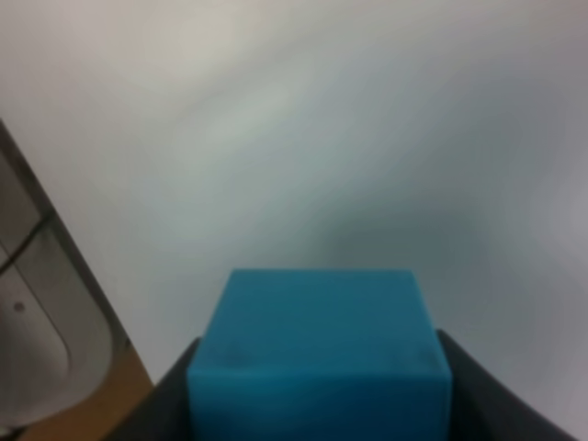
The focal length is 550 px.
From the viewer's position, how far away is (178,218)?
0.680ft

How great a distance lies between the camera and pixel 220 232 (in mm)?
209

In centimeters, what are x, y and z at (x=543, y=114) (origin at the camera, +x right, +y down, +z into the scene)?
(9.1, -4.0, 20.2)

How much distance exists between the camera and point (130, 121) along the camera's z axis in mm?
200

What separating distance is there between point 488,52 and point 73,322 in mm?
186

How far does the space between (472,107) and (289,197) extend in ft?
0.242

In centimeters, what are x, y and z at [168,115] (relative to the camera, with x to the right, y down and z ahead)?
(-4.4, -3.9, 19.9)

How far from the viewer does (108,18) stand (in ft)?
0.630

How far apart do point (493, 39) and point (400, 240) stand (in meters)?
0.078

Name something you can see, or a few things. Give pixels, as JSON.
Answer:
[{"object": "loose blue block", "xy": [321, 353]}]

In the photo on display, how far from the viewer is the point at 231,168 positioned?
204mm

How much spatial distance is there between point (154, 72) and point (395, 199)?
3.88 inches

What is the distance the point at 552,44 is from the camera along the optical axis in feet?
0.646

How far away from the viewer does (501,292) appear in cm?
21.9

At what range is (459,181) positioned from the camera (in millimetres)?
207
